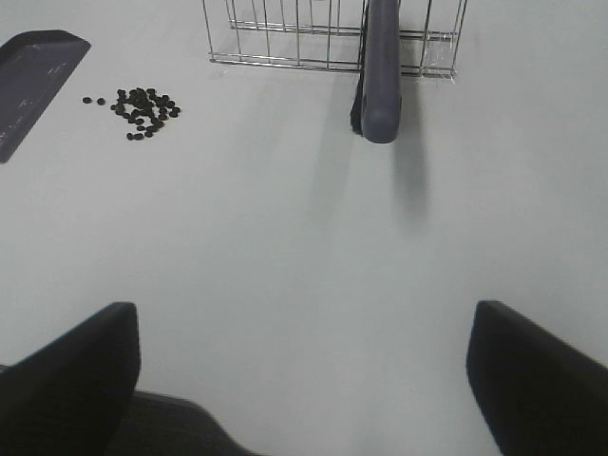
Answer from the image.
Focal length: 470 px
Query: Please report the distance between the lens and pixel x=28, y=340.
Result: Pixel x=28, y=340 sits about 0.368 metres away.
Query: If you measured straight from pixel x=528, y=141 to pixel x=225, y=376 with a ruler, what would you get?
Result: It's about 0.370 metres.
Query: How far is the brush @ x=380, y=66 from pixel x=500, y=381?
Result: They're about 0.281 metres apart.
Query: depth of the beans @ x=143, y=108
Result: About 0.540 metres.
